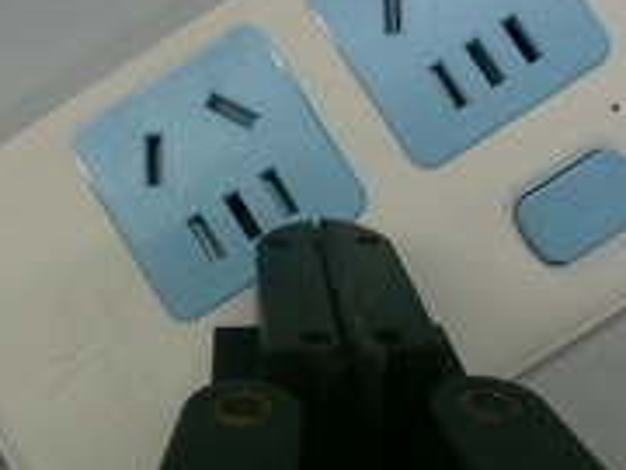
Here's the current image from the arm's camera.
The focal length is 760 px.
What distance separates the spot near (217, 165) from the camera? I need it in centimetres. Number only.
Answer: 11.2
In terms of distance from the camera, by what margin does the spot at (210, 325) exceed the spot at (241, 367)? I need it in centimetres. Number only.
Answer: 2.5
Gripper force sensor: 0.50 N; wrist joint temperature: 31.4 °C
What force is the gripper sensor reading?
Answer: The gripper force sensor reads 0.50 N.
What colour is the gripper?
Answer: Very dark, close to black.
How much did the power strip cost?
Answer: The photo can't show what the power strip cost.
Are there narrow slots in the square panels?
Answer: Yes, the square panels have several narrow slots in them.
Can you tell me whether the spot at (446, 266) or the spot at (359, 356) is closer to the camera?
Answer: spot at (359, 356)
